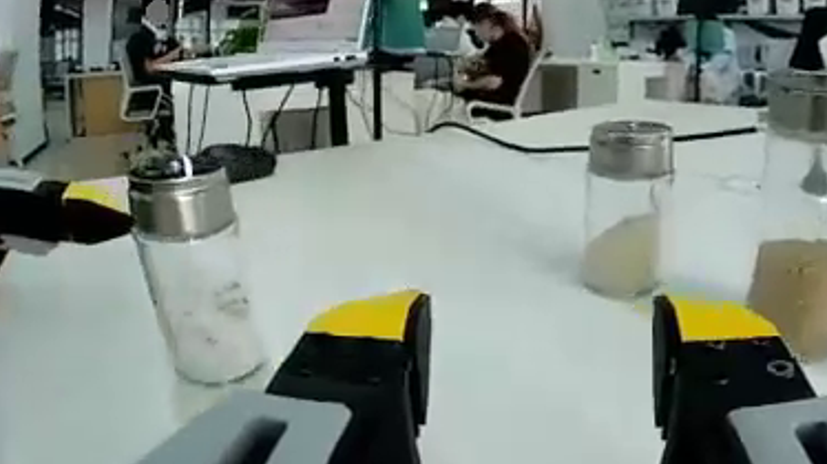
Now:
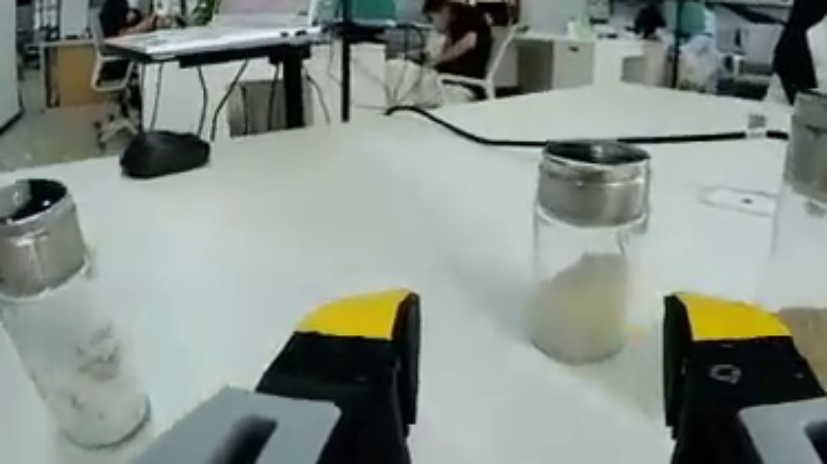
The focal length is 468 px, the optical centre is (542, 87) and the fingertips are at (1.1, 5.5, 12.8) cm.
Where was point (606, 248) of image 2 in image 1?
[642, 209]
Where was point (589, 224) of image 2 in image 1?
[627, 177]
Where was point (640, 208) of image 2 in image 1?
[667, 167]
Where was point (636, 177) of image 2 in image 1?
[662, 140]
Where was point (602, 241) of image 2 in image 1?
[638, 201]
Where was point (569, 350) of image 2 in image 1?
[615, 286]
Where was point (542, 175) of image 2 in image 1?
[591, 146]
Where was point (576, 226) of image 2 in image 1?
[617, 180]
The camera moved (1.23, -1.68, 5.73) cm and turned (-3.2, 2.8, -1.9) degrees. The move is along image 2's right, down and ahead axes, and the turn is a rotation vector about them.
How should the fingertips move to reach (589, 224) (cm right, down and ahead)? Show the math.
In image 1: (627, 177)
Lens distortion: small
Corrected for the turn = (627, 177) rotated by (3.2, -2.8, 1.9) degrees = (600, 152)
Shift in y = 152 - 224 = -72 px
Pixels from centre = 152 - 87 = 65 px
Depth = (focal length * move down - pixels from centre * move ahead) / shift = (468 * (-1.68) - 65 * 5.73) / (-72) = (-786.24 - 372.45) / (-72) = -1158.69 / (-72) = 16.1 cm
Right of the camera ~ 1.7 cm
Down from the camera ~ 4.9 cm
From the fingertips = (right, down, depth) - fingertips = (1.7, 4.9, 16.1) - (1.1, 5.5, 12.8) = (0.6, -0.6, 3.3) cm
Would the fingertips close on that exact spot? no
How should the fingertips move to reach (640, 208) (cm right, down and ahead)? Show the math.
In image 1: (667, 167)
Lens distortion: small
Corrected for the turn = (667, 167) rotated by (3.2, -2.8, 1.9) degrees = (640, 143)
Shift in y = 143 - 208 = -65 px
Pixels from centre = 143 - 87 = 56 px
Depth = (focal length * move down - pixels from centre * move ahead) / shift = (468 * (-1.68) - 56 * 5.73) / (-65) = (-786.24 - 320.88) / (-65) = -1107.12 / (-65) = 17.0 cm
Right of the camera ~ 3.7 cm
Down from the camera ~ 4.6 cm
From the fingertips = (right, down, depth) - fingertips = (3.7, 4.6, 17.0) - (1.1, 5.5, 12.8) = (2.6, -0.9, 4.2) cm
Would the fingertips close on that exact spot? no
